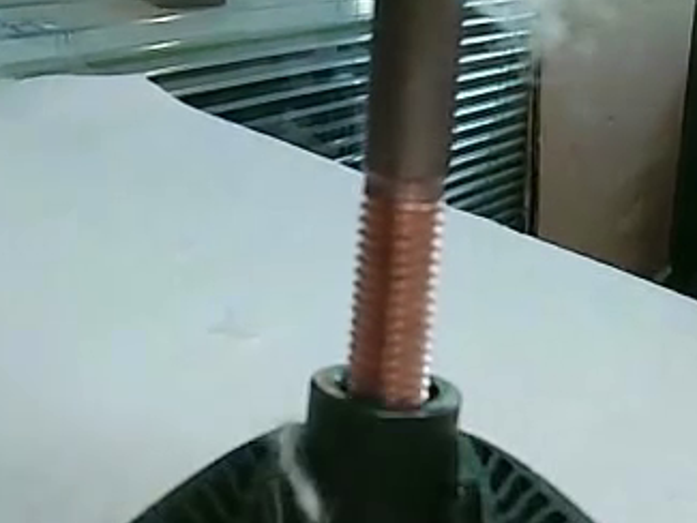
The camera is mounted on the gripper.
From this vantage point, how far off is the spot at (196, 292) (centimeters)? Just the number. 46.8
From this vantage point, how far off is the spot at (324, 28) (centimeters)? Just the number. 101.6
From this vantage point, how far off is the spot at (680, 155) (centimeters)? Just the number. 149.7
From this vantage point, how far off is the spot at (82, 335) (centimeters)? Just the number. 42.5
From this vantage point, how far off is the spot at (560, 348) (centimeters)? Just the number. 43.7
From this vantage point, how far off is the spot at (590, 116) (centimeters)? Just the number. 125.8
